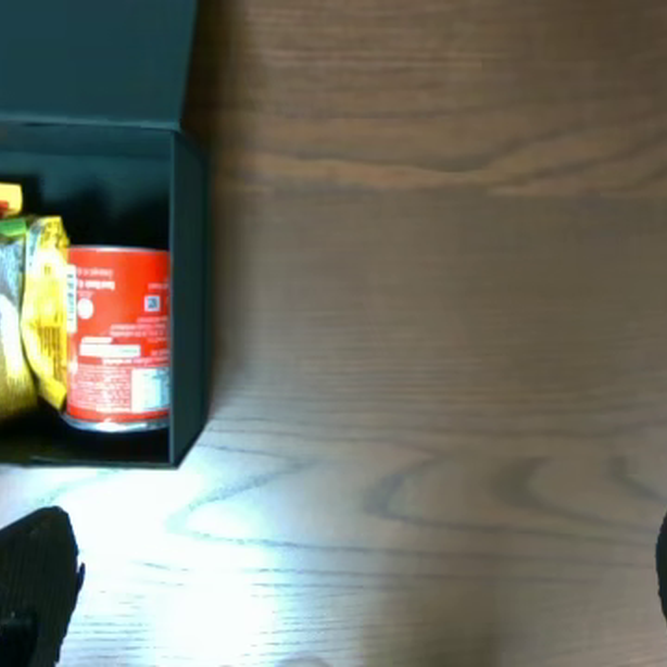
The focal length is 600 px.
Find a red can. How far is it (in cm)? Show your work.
Location: (117, 276)
Endpoints: (116, 247), (116, 430)
Apparent span = 430 - 247 = 183 px
True span ≈ 10.1 cm
Depth = focal length * true span / apparent span = 600 * 10.1 / 183 = 33.1 cm
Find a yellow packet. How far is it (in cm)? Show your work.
Location: (43, 299)
Endpoints: (44, 217), (44, 399)
Apparent span = 399 - 217 = 182 px
True span ≈ 10.9 cm
Depth = focal length * true span / apparent span = 600 * 10.9 / 182 = 35.9 cm
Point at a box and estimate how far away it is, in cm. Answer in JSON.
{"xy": [23, 91], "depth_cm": 29.8}
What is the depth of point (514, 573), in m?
0.43
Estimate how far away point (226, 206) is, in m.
0.39
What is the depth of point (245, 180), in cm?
38.8
